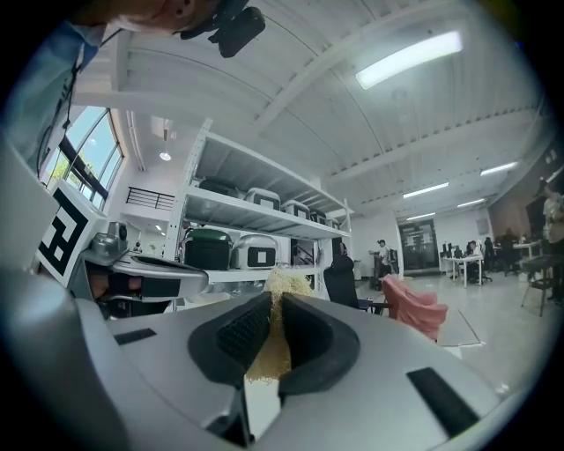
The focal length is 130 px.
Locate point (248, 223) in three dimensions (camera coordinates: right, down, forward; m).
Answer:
(-0.280, -0.045, 1.242)

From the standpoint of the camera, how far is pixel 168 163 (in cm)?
436.3

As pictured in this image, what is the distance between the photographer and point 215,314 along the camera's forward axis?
6.5 cm

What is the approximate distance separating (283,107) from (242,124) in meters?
0.679

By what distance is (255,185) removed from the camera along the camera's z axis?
135.0cm

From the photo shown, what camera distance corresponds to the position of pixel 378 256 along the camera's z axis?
4.040 m

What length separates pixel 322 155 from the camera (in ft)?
7.093

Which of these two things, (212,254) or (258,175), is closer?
(212,254)

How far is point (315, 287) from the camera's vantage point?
2008 mm

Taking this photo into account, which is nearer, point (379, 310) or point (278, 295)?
point (278, 295)

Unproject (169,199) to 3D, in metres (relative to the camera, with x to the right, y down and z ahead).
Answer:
(-5.154, -1.357, 5.213)

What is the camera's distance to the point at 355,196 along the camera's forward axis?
3551 mm

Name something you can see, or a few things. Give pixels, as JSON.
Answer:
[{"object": "sponge", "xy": [268, 350]}]

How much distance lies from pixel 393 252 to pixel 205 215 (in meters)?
5.433

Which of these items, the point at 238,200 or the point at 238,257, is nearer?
the point at 238,200

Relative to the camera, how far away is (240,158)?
3.076ft

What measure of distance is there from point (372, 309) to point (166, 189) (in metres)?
8.116

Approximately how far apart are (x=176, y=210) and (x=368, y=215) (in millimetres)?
5628
